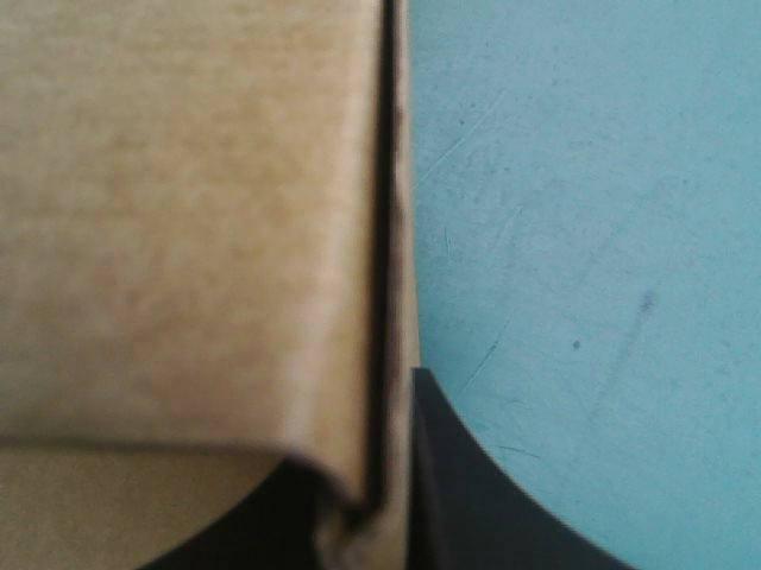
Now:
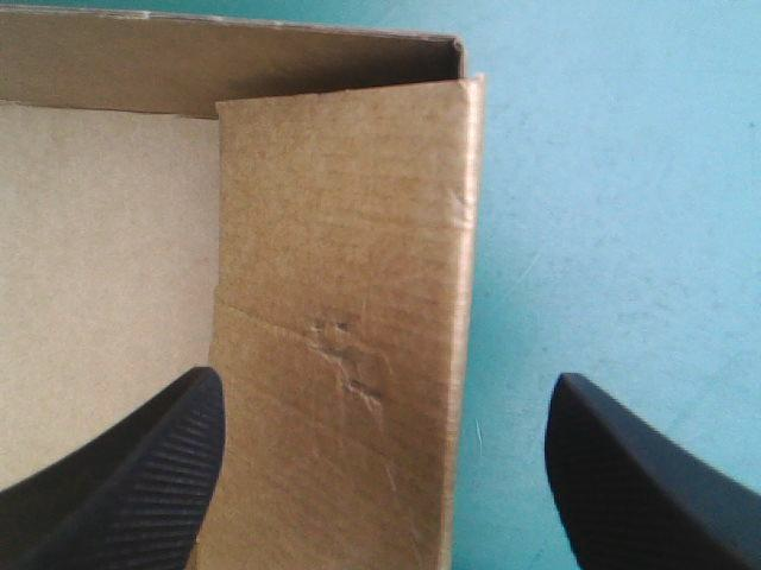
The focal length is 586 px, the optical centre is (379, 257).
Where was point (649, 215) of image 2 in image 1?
[596, 62]
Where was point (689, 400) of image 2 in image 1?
[623, 216]
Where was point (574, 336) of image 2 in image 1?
[532, 160]
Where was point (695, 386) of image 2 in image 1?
[628, 204]
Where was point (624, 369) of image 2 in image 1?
[572, 189]
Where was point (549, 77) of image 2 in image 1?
out of view
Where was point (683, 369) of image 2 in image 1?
[619, 190]
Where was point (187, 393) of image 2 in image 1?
on the gripper
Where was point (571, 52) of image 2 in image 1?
out of view
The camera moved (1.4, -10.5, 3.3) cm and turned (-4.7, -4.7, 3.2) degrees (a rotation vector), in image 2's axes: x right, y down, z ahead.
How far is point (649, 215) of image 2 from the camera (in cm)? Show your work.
Match in image 1: (596, 62)
Lens distortion: small
With the camera's turn undone = (596, 62) rotated by (4.7, 4.7, -3.2) degrees = (647, -15)
Disparity in y = -15 - 215 = -230 px
Pixels from centre = -15 - 257 = -272 px
Depth = (focal length * move down - pixels from centre * move ahead) / disparity = (586 * (-10.5) - (-272) * 3.3) / (-230) = (-6153 - (-897.6)) / (-230) = -5255.4 / (-230) = 22.8 cm
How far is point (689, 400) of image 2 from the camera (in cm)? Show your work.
Match in image 1: (623, 216)
Lens distortion: small
With the camera's turn undone = (623, 216) rotated by (4.7, 4.7, -3.2) degrees = (680, 149)
Disparity in y = 149 - 400 = -251 px
Pixels from centre = 149 - 257 = -108 px
Depth = (focal length * move down - pixels from centre * move ahead) / disparity = (586 * (-10.5) - (-108) * 3.3) / (-251) = (-6153 - (-356.4)) / (-251) = -5796.6 / (-251) = 23.1 cm
